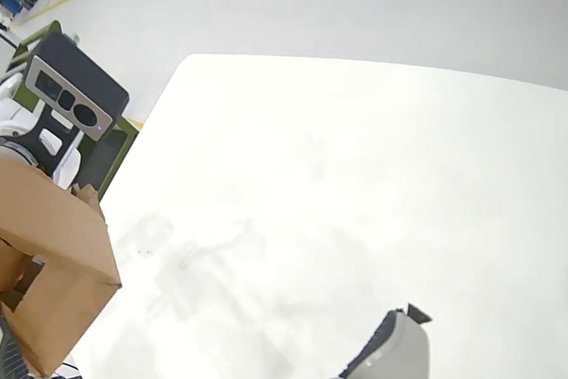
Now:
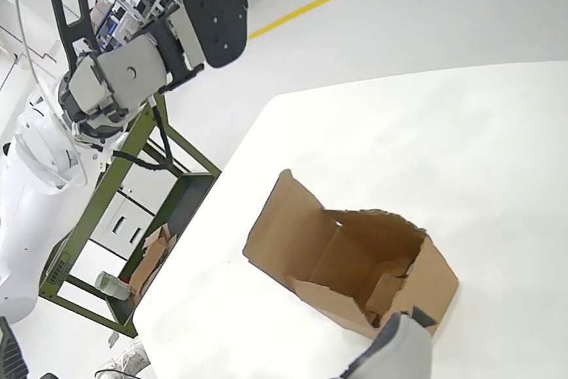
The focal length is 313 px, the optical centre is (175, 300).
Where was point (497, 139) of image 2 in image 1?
[414, 156]
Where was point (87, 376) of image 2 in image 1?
hidden
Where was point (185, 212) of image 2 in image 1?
[98, 171]
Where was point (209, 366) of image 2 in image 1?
[134, 363]
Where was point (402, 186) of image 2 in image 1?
[321, 192]
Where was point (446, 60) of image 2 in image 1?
[366, 14]
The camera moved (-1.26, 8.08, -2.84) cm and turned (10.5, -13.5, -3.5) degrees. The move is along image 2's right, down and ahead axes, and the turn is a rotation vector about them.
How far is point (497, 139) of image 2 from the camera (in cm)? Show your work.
Same point in image 1: (414, 156)
Lens distortion: too large to triangulate
Depth by eye ≈ 26.7 cm
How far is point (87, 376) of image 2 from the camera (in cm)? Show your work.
Same point in image 1: hidden, so can't triangulate
Depth by eye ≈ 215.1 cm
